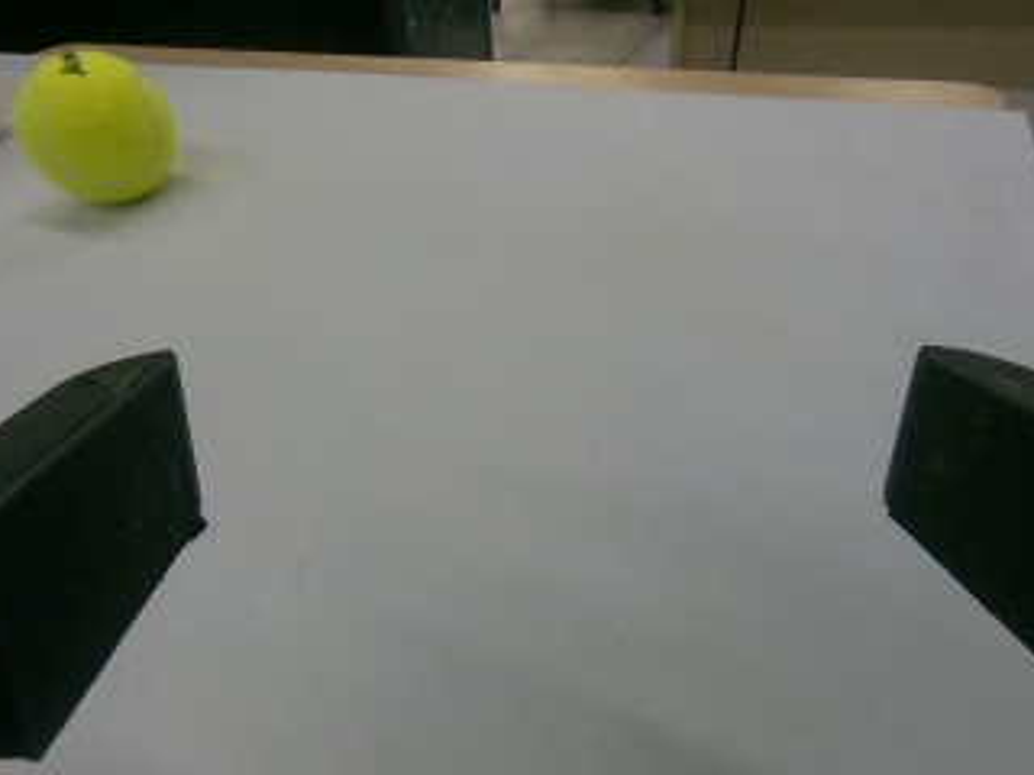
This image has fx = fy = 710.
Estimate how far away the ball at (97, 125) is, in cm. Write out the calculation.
True size ≈ 6.4 cm
Endpoints: (46, 178), (146, 77)
Apparent size = √((146 - 46)² + (178 - 77)²) = 142 px
Depth = focal length · true size / apparent size = 710 · 6.4 / 142 = 32.0 cm
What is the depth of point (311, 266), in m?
0.281
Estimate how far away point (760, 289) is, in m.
0.239
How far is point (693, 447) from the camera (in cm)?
18.8
